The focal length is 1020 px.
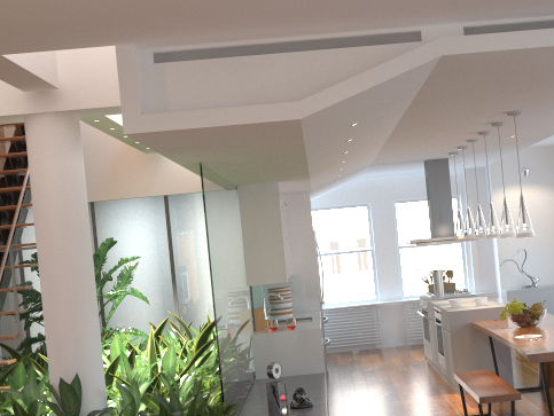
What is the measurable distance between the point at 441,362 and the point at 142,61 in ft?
22.3

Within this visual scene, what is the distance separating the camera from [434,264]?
1502 cm

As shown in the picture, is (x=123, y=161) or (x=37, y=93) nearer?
(x=37, y=93)

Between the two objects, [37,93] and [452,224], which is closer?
[37,93]

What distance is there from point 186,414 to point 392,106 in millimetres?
2435

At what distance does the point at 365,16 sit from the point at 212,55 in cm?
86

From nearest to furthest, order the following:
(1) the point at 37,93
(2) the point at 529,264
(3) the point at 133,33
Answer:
1. (3) the point at 133,33
2. (1) the point at 37,93
3. (2) the point at 529,264

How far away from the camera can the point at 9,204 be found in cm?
903

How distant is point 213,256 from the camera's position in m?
7.26

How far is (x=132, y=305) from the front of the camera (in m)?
10.6

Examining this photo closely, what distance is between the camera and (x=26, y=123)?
6.38m

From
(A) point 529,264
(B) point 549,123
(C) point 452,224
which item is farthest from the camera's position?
(A) point 529,264

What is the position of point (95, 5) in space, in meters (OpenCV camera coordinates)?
(-0.74, -0.83, 4.33)

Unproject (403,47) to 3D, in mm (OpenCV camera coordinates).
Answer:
(650, -825, 5236)

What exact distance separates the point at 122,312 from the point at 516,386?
13.5ft

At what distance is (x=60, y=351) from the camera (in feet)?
20.6

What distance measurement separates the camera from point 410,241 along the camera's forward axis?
1201 centimetres

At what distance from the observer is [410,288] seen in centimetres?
1503

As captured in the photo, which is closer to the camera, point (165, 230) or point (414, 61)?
point (414, 61)

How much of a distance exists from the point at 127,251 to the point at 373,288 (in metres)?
5.35

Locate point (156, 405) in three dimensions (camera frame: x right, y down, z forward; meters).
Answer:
(-0.77, 1.26, 6.55)

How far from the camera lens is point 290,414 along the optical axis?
25.1 ft

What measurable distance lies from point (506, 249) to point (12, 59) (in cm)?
1019
